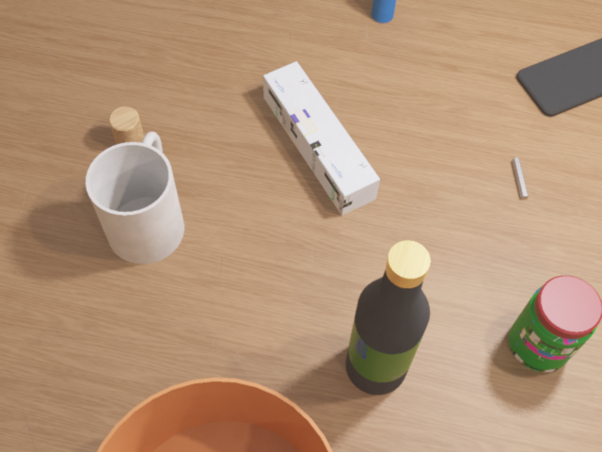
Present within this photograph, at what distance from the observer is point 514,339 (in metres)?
0.760

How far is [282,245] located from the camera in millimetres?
829

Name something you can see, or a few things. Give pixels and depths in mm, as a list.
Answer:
- box (321, 138): 844 mm

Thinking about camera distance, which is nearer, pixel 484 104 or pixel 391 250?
pixel 391 250

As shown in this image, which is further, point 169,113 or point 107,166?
point 169,113

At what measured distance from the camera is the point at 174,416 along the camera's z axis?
27.08 inches

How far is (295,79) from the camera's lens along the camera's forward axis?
88.1 centimetres

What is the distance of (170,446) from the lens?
2.373ft

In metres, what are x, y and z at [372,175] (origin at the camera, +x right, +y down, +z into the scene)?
(0.075, -0.052, 0.823)

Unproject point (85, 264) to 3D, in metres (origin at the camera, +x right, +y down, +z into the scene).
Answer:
(-0.222, 0.039, 0.814)

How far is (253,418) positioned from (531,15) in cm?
61.2

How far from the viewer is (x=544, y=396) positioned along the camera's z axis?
0.756 metres

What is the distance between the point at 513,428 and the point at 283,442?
0.215 m

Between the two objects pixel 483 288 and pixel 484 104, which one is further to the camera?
pixel 484 104

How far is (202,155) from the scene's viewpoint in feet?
2.889

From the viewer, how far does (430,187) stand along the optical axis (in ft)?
2.841

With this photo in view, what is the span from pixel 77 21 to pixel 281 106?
0.974 feet

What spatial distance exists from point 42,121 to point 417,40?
0.453 meters
